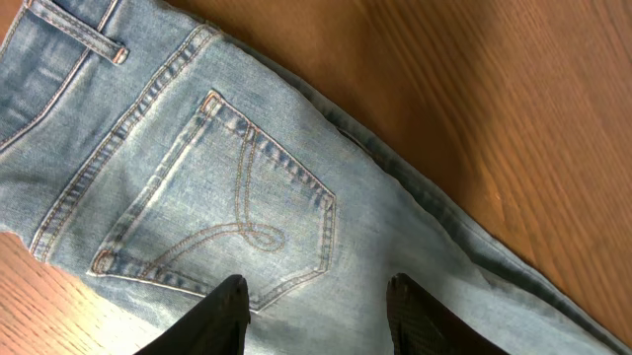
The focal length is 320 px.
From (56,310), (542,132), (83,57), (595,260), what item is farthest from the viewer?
(595,260)

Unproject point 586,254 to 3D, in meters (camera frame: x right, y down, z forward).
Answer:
(0.278, 0.080, 0.330)

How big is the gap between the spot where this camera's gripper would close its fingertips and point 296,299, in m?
0.175

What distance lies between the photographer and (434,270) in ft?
0.946

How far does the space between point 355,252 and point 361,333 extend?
0.080 metres

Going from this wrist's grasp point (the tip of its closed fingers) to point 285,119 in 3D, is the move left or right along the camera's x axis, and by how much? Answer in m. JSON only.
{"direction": "left", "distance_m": 0.021}

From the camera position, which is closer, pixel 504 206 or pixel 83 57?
pixel 83 57

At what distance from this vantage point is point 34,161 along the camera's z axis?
193mm

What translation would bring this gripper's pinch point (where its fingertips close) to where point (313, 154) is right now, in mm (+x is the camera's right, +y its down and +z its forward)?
(-3, -50, 131)

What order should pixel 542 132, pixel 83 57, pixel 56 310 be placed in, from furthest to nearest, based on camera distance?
pixel 542 132 > pixel 56 310 > pixel 83 57

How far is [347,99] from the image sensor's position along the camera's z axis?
26.2 cm

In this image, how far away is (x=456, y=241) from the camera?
0.295 m

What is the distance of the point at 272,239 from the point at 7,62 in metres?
0.194

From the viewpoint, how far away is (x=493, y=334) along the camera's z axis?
0.311m

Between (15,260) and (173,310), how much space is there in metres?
0.127

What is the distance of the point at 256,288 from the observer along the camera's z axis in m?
0.247

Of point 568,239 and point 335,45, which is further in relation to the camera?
point 568,239

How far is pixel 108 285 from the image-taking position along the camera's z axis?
0.204 m

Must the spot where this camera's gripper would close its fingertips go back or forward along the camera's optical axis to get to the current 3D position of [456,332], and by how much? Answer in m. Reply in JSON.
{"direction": "back", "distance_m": 0.035}

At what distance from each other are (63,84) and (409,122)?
24.8cm

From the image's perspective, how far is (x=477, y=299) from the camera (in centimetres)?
29.3

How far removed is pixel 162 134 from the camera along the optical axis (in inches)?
8.18

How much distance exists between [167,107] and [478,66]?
0.257m

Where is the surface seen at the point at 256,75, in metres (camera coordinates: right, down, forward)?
(-0.039, -0.064, 0.199)

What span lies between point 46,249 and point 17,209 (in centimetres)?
2.8

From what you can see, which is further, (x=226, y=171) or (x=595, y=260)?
(x=595, y=260)

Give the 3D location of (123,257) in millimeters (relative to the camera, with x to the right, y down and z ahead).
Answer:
(-126, 52, 206)
